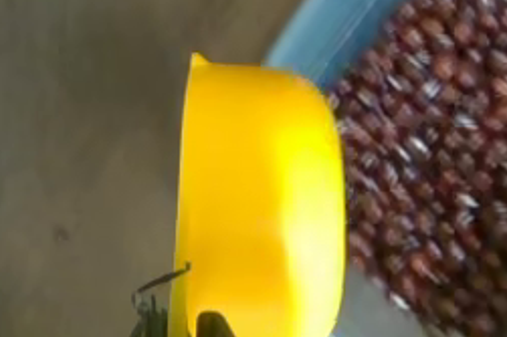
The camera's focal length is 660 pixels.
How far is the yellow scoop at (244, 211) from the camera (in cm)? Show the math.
True size ≈ 2.9 cm
Edge pixels: (178, 207), (342, 219)
Size in the image = √((342 - 178)² + (219 - 207)²) = 164 px
Distance = focal length × true size / size in the image = 660 × 2.9 / 164 = 11.7 cm
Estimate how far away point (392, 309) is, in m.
0.201
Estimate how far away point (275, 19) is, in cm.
25.5
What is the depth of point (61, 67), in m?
0.308
